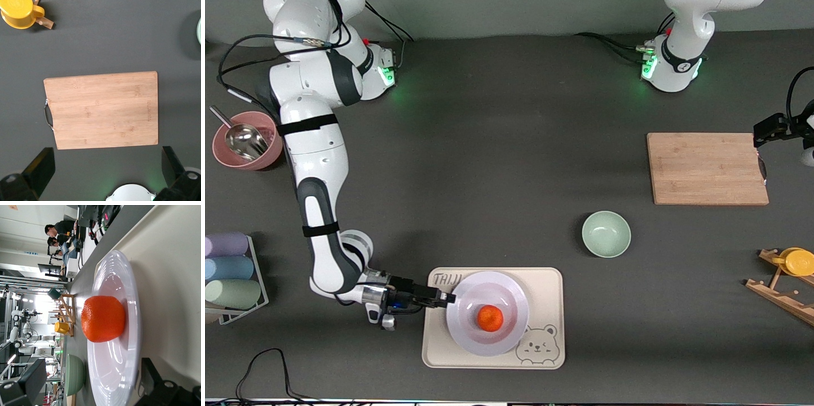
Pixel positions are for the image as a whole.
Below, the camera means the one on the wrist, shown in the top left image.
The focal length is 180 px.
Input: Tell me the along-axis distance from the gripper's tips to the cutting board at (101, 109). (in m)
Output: In the pointing direction, the distance still to close between the jaws and the cutting board at (101, 109) is 0.392m.
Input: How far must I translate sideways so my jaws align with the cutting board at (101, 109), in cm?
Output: The arm's lateral step to align the jaws with the cutting board at (101, 109) is 4.6cm to the left.
